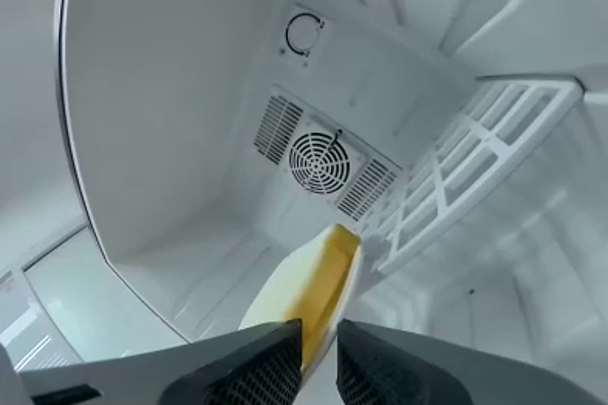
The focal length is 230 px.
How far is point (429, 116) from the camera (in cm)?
21.3
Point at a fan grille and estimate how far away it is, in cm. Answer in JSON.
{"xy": [317, 158], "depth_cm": 27.9}
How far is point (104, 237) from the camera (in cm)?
21.1
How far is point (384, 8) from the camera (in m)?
0.142
